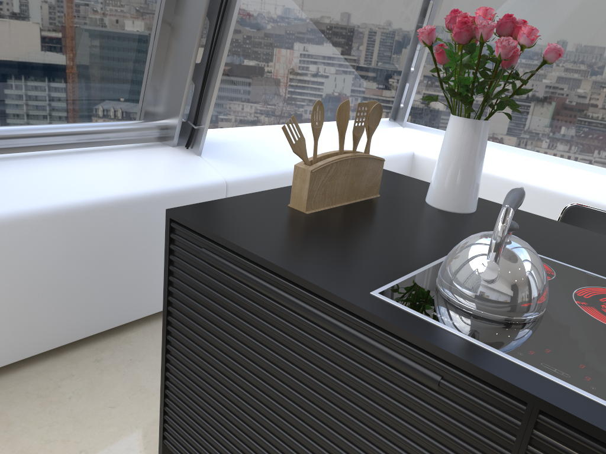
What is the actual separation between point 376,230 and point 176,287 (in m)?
0.55

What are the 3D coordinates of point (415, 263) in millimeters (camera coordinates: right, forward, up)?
(259, 1210, -84)

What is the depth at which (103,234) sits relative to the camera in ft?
6.73

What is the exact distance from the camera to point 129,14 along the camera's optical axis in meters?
2.21

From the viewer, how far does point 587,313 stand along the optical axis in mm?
1069

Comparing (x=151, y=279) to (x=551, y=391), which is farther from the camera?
(x=151, y=279)

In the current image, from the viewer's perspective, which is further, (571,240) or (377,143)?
(377,143)

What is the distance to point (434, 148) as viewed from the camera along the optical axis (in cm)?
370

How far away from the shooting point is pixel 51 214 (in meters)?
1.87

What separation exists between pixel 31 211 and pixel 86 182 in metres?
0.28

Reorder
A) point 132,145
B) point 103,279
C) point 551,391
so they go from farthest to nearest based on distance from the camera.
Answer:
1. point 132,145
2. point 103,279
3. point 551,391

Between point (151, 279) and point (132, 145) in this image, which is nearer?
point (151, 279)

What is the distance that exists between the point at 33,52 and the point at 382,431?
6.24 feet

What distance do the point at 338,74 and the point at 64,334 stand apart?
91.1 inches

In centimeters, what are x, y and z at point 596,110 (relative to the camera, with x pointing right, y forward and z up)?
(181, 324, 72)

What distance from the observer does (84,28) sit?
212 cm

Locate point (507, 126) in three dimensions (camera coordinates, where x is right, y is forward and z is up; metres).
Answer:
(1.44, 3.69, 0.71)

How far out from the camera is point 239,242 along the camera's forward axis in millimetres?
1201

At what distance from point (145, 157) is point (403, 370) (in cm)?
177

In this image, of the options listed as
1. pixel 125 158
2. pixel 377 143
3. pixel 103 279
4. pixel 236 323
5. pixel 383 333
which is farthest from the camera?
pixel 377 143

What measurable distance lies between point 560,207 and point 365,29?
1.63 meters

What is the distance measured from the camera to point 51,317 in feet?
6.55

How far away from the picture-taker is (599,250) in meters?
1.46
